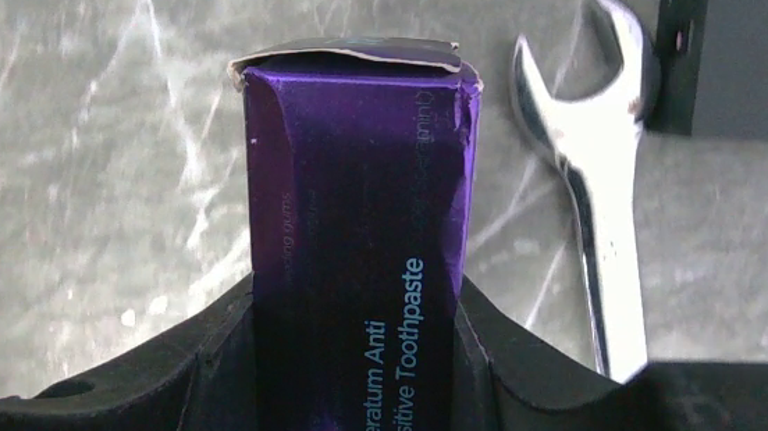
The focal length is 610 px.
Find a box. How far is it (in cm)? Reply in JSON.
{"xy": [361, 106], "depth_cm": 9.5}
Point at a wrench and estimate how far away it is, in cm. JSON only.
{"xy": [582, 131], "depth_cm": 18.8}
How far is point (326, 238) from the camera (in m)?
0.104
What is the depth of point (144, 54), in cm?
18.1
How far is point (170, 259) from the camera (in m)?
0.193
